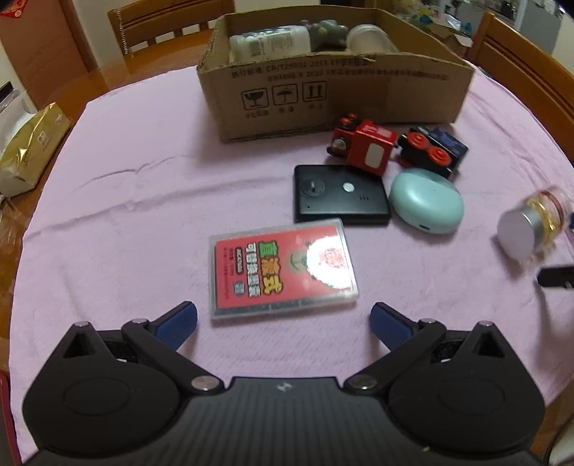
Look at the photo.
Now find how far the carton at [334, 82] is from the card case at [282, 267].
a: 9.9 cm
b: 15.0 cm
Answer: b
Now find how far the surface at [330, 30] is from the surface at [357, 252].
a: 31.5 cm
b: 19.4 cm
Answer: a
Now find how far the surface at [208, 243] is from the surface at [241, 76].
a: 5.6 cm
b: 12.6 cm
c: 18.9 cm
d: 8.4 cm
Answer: b
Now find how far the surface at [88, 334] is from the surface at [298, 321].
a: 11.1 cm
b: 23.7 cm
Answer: a
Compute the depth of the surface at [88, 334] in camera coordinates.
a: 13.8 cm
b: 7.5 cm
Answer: b
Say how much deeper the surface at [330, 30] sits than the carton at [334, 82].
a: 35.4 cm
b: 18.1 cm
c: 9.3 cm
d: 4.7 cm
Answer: c
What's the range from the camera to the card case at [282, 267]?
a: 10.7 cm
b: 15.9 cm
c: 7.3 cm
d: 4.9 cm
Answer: b
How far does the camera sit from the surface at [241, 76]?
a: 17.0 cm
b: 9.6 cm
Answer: a
